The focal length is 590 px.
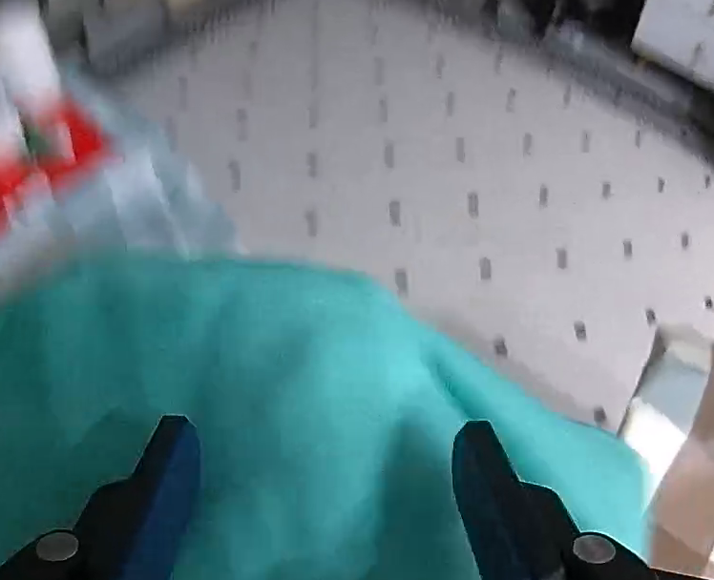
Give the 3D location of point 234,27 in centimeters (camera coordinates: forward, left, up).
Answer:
(126.1, 28.3, 61.7)

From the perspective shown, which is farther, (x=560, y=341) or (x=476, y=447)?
(x=560, y=341)

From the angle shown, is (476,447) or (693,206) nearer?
(476,447)

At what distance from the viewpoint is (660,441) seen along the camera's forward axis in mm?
338

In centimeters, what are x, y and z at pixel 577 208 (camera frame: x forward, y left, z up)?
(99.8, -39.8, 14.4)

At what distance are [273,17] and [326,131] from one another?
0.439m

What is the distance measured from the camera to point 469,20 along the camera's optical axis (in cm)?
133.2

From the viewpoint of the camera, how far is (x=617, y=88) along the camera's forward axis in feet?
3.976

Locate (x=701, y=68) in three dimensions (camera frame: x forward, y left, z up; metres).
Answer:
(1.120, -0.801, 0.504)

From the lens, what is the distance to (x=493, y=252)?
0.936m

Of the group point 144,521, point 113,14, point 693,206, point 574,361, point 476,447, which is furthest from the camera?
point 113,14

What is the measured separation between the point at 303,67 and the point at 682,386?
3.415 ft

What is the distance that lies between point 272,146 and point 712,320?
844mm

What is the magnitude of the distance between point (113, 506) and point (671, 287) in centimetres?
101.0

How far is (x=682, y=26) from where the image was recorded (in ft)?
3.561

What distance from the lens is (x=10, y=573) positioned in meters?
0.069

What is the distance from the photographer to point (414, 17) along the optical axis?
4.323 feet

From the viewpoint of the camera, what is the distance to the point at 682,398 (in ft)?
1.171

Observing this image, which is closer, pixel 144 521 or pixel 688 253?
pixel 144 521

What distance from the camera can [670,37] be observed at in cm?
112.9

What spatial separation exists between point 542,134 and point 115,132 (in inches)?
32.71

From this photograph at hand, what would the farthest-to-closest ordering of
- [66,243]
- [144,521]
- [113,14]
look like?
[113,14]
[66,243]
[144,521]

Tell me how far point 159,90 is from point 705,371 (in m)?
1.109
